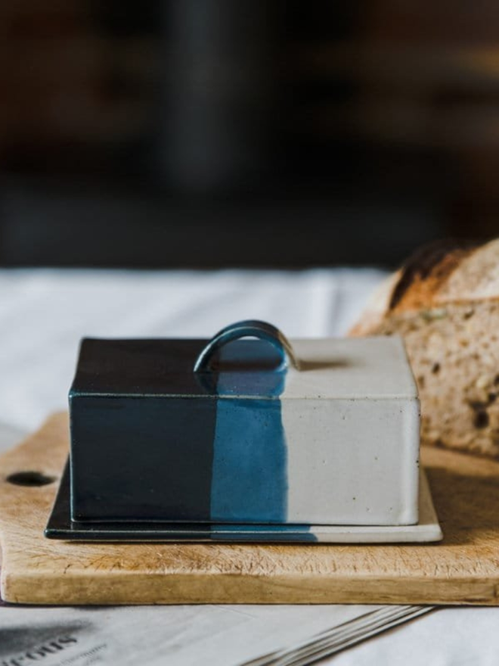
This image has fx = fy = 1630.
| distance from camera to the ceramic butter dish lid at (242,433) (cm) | 71 |
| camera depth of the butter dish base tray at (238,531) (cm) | 71 |
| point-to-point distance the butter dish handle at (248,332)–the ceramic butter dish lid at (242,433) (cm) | 5 |
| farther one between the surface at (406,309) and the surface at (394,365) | surface at (406,309) |
